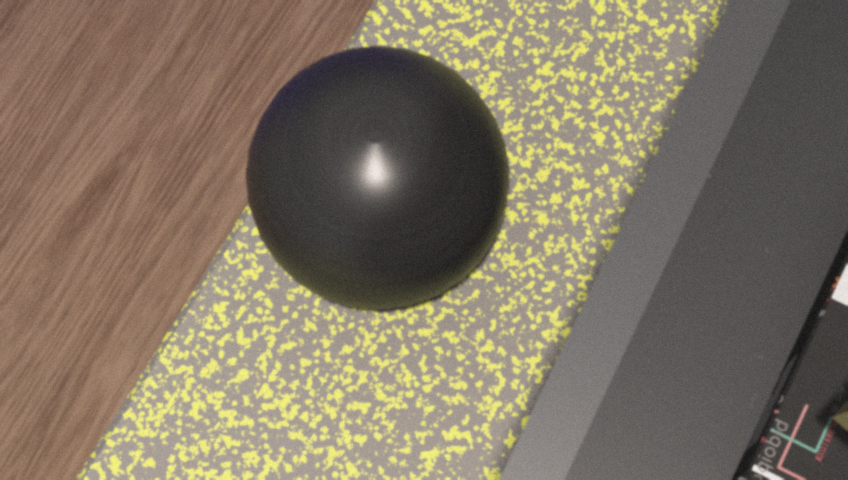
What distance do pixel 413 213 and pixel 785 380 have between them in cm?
9.6

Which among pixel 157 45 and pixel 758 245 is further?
pixel 157 45

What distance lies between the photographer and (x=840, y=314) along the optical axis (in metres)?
0.42

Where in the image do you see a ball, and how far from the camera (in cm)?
(377, 177), 40.1 cm

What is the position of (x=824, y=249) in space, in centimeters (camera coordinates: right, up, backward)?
(9.7, -0.2, -45.6)

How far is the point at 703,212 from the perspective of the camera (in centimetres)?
45.8

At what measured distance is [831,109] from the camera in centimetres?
46.5

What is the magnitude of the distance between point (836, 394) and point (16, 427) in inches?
39.91

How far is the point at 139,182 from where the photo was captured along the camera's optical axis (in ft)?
4.59

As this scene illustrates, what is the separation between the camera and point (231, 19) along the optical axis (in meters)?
1.43

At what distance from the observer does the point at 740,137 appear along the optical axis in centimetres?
46.3

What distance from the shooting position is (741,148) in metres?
0.46

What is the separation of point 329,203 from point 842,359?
0.12 metres

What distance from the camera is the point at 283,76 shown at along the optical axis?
142.3cm

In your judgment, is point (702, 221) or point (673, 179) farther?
point (702, 221)

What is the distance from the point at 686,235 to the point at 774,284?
2.4cm

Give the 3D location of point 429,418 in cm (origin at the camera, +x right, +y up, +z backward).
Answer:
(0.1, -4.2, -44.8)

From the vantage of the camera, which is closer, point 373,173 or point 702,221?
point 373,173
